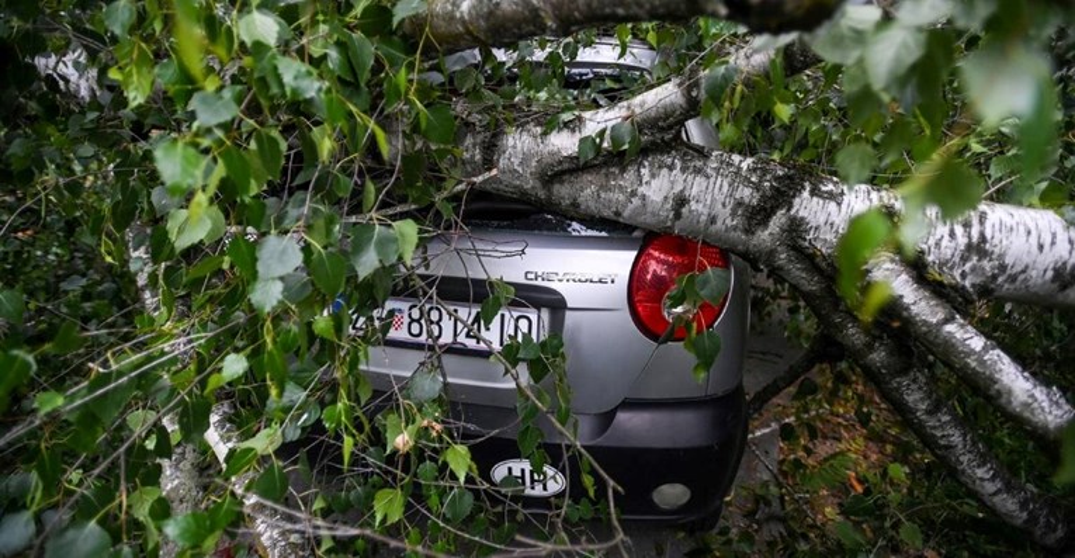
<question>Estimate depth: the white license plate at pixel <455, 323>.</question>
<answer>1.78 m</answer>
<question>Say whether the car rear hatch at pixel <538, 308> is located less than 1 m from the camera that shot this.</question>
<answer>no</answer>
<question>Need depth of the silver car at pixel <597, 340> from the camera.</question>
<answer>1.89 m</answer>
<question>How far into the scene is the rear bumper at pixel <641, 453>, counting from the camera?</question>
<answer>1.93 m</answer>
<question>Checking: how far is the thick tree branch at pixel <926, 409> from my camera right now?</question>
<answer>1.67 m</answer>
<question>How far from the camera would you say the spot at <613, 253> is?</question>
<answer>1.88 m</answer>
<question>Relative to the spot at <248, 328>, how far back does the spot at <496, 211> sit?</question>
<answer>0.56 m</answer>
